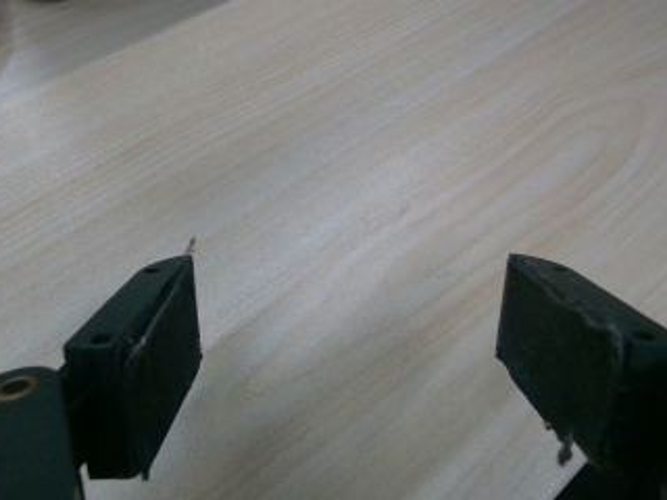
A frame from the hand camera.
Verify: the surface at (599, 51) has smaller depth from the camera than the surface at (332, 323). no
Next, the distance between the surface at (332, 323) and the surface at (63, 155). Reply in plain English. Just about 101 mm.
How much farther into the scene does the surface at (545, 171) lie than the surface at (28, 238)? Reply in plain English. Around 29 mm, I think.
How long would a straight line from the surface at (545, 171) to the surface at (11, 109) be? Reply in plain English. 181 mm or so.
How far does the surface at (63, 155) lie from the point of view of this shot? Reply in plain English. It's 140 mm away.
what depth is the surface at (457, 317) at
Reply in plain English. Roughly 132 mm from the viewpoint.
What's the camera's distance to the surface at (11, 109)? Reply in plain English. It's about 146 mm away.
